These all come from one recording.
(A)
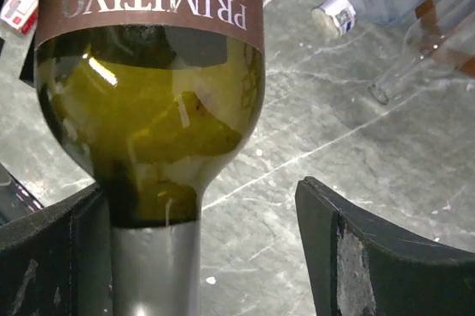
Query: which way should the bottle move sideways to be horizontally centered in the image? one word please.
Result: Right.
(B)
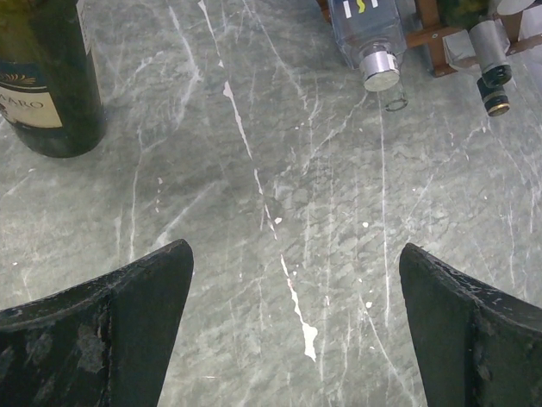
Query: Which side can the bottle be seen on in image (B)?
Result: Left.
